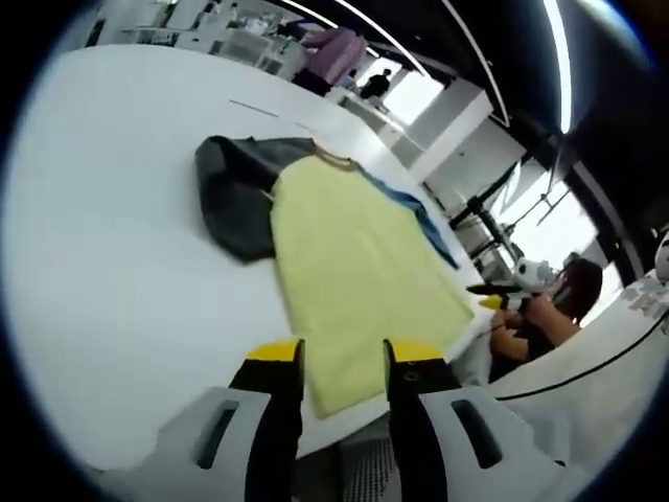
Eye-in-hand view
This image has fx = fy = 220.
The difference in camera distance, the surface at (x=378, y=107) minus the surface at (x=361, y=157), is 3.447 m.
The difference in camera distance, the surface at (x=433, y=164) minus the surface at (x=284, y=211), is 3.796 m.
The difference in camera distance, the surface at (x=475, y=183) minus the surface at (x=382, y=326), is 3.717 m.
The z-distance from the camera to the surface at (x=318, y=210) is 0.293 m.
The distance from the surface at (x=318, y=210) to the surface at (x=284, y=211) is 0.055 m.
